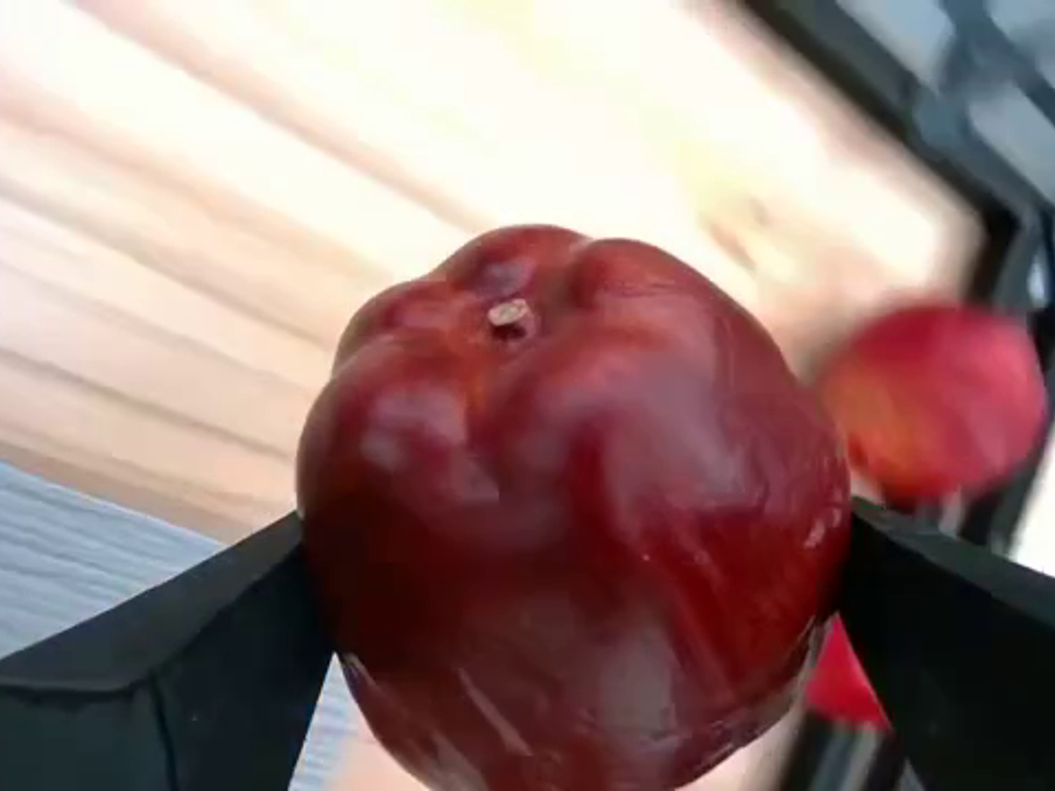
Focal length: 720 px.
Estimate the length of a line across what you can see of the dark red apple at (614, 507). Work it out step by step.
Actual span ≈ 6.9 cm
Edge pixels: (300, 507), (849, 507)
Apparent span = 849 − 300 = 549 px
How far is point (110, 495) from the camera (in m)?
0.207
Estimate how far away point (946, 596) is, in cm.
7.9
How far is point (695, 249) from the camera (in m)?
0.283
